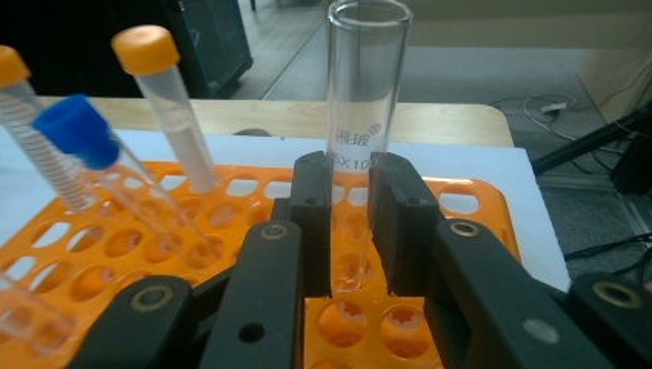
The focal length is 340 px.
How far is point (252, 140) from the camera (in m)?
0.304
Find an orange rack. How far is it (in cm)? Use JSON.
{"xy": [82, 254], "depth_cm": 15.8}
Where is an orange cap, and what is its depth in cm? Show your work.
Pixel: (143, 45)
Endpoints: (120, 59), (173, 39)
Size in the image = sqrt((173 - 120)^2 + (59 - 39)^2) = 57 px
Actual size ≈ 2.1 cm
Distance from the camera = focal length * actual size / size in the image = 340 * 2.1 / 57 = 12.5 cm
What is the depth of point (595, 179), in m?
1.145
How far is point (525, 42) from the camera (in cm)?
122.6
